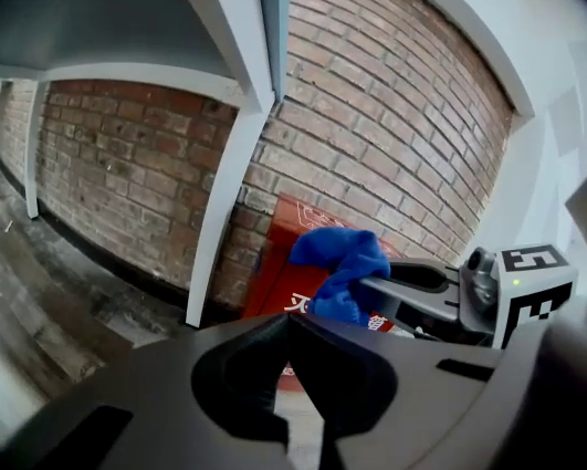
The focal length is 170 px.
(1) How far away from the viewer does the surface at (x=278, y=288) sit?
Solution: around 25.7 cm
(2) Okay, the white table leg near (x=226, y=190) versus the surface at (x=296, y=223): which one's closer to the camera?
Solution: the surface at (x=296, y=223)
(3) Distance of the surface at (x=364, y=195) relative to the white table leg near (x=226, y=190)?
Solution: around 36.2 cm
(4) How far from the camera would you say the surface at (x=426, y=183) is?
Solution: around 44.6 cm
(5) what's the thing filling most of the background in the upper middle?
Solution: a brick wall
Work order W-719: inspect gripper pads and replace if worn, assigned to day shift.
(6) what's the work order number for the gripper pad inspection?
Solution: The work order number is W-719.
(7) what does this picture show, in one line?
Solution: A fisheye gripper-camera view of a blue cloth at the tip of another gripper, with a red printed item and a brick wall behind it.
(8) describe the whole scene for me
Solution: A wide-angle wrist view shows a brick wall behind a white frame with legs, with a streaky grey-brown floor at the left. A gripper with a black-and-white square marker on it is at the right, next to a bunched blue cloth in front of a red item with white printing. Dark gripper fingers stick up from the bottom edge.
